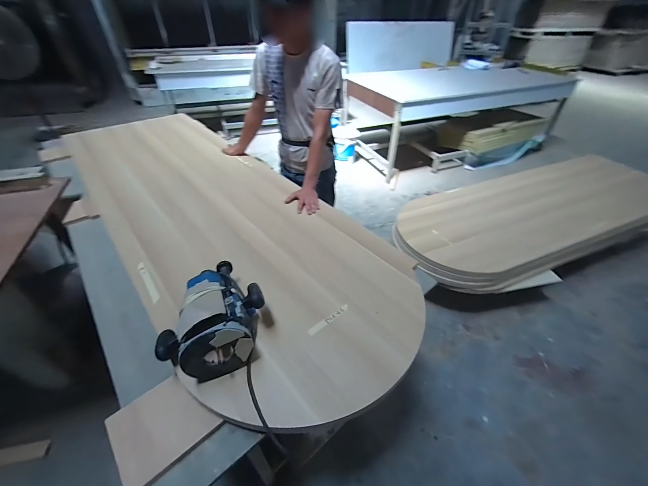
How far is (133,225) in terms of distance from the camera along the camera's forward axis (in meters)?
1.165

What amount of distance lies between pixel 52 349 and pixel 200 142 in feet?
4.483

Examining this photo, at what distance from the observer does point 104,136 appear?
2.050 metres

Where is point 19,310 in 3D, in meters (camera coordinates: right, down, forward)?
(-1.295, 0.287, 1.203)

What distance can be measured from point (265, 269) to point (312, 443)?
75.9cm

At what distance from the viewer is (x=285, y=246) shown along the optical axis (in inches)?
41.46

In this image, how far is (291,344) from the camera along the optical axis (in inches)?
29.84

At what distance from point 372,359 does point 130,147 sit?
202.9 cm

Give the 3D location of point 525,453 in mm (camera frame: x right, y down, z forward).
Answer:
(895, 938, 1255)

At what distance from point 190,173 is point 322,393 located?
4.466 ft

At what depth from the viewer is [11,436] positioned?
141.8 centimetres

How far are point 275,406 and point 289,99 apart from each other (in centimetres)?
127.4

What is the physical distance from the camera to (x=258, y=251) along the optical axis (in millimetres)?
1032

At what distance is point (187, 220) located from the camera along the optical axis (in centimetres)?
119.0

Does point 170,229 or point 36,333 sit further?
point 36,333

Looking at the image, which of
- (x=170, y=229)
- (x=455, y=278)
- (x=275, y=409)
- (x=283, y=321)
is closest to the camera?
(x=275, y=409)

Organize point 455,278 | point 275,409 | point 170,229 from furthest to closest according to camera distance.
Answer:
point 455,278 → point 170,229 → point 275,409

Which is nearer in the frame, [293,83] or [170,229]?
[170,229]

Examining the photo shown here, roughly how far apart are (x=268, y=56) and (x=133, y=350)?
1319 mm

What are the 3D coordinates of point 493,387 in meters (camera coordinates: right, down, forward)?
(0.897, 0.769, 1.498)

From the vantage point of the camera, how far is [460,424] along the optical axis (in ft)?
4.423

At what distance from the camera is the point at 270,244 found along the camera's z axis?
41.68 inches
